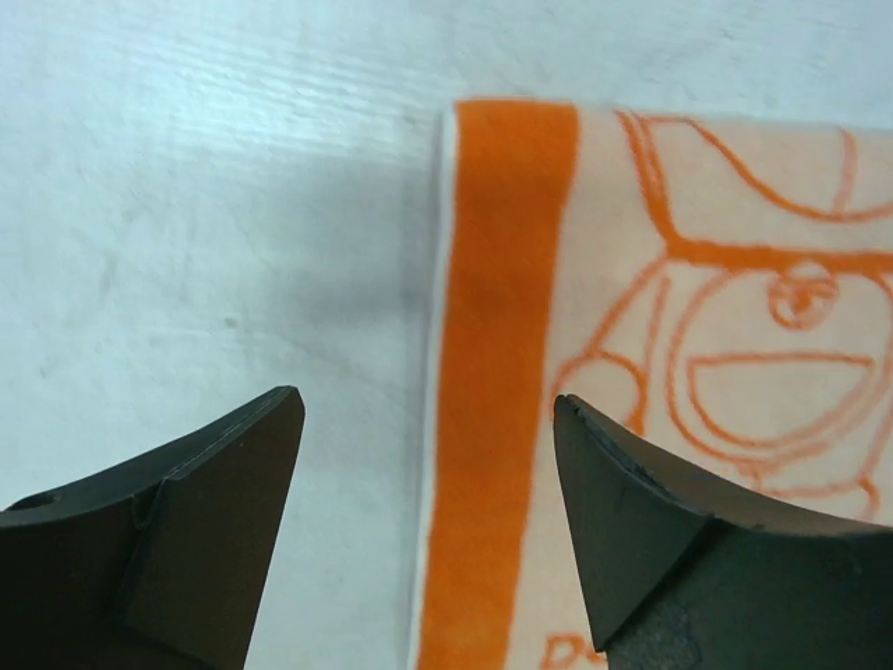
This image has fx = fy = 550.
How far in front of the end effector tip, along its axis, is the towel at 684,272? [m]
0.100 meters
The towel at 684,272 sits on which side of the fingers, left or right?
right
